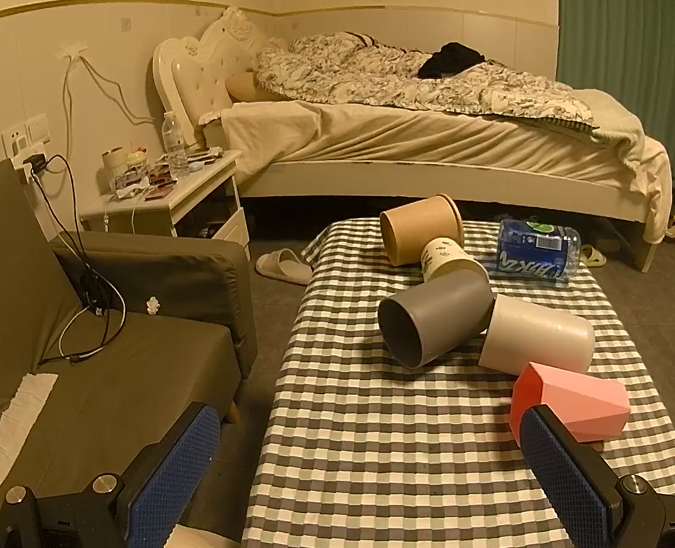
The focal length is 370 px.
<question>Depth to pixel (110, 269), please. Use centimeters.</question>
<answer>Its depth is about 74.9 centimeters.</answer>
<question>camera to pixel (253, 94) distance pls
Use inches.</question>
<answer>Around 59.8 inches.</answer>
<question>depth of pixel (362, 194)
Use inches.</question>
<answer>Depth: 53.5 inches.</answer>
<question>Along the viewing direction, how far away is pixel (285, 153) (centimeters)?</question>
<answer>I'd estimate 134.0 centimeters.</answer>
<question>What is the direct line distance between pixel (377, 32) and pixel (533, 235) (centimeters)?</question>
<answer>Best guess: 251.7 centimeters.</answer>
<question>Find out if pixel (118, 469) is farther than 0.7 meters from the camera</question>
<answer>No</answer>
